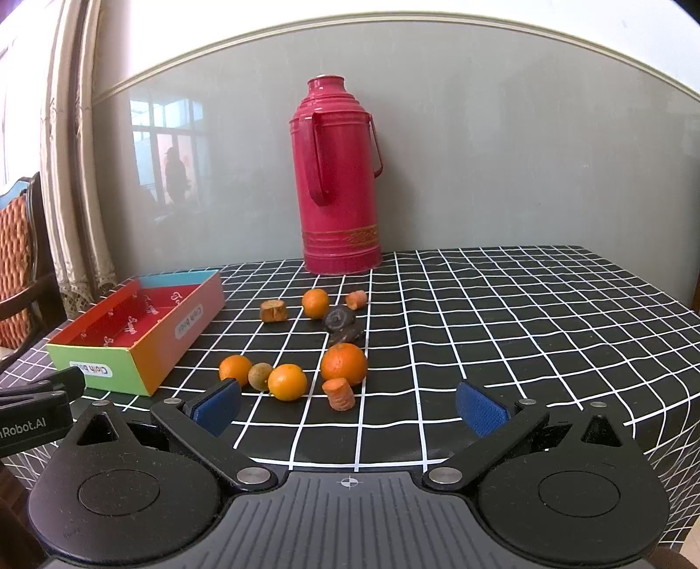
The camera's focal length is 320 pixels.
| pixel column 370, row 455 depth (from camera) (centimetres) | 20.8 |
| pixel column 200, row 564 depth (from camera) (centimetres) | 3.2 |
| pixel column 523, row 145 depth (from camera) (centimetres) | 58.4 |
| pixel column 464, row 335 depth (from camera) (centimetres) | 34.5 |
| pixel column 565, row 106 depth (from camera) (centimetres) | 53.2 |
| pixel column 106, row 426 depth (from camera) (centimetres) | 6.9 |
